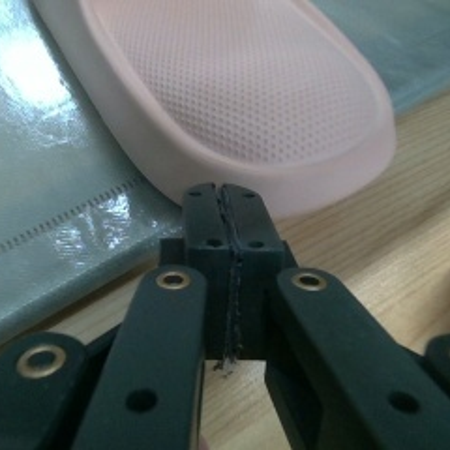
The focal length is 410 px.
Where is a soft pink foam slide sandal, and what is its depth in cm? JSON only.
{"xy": [237, 90], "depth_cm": 12.8}
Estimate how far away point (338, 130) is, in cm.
12.3
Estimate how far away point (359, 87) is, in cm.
13.8
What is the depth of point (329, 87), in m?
0.14
